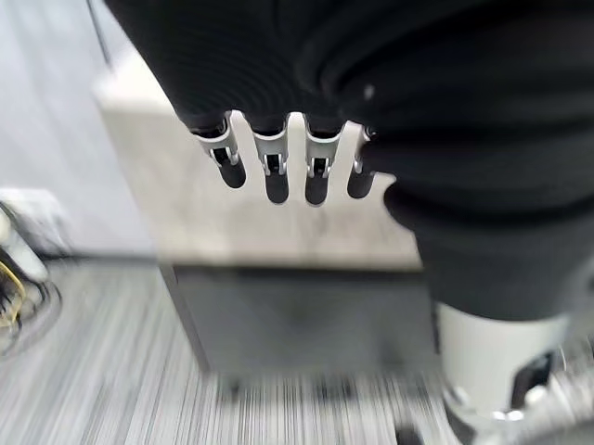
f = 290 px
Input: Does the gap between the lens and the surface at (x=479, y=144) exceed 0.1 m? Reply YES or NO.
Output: NO.
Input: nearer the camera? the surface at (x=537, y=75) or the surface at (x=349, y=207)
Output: surface at (x=537, y=75)
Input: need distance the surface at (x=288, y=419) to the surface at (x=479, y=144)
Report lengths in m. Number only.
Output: 0.806
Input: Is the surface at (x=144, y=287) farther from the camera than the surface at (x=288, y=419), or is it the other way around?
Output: surface at (x=144, y=287)
